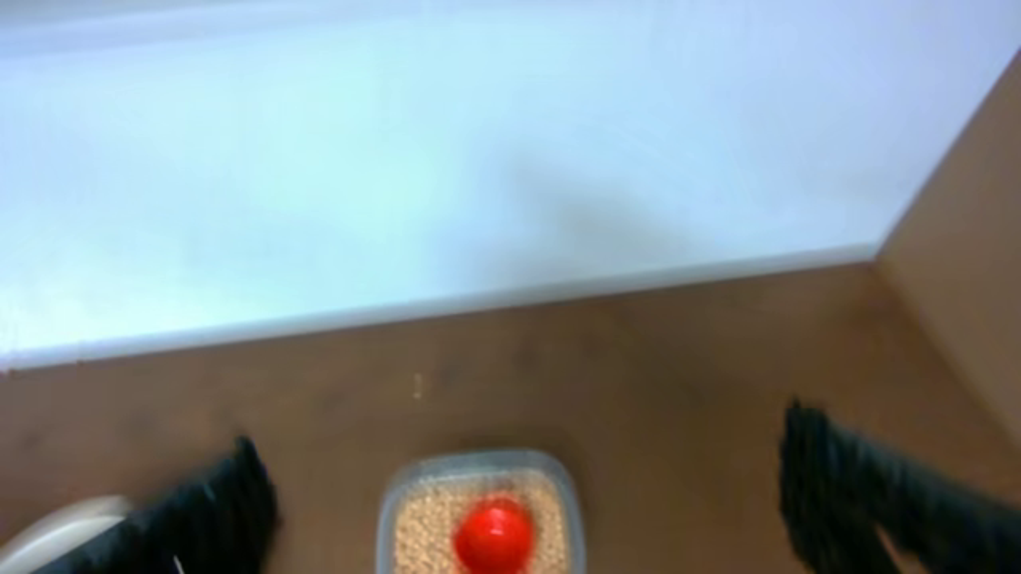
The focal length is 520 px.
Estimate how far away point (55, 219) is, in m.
0.448
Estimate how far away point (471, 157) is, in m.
0.458
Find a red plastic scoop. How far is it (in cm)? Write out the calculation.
Position in the image: (495, 536)
Opposite edges: (455, 535), (533, 535)
Size in pixels = 533 − 455 = 78 px
Actual size ≈ 6.4 cm
Depth = focal length × actual size ÷ size in pixels = 520 × 6.4 ÷ 78 = 42.7 cm
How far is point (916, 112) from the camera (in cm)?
48.9
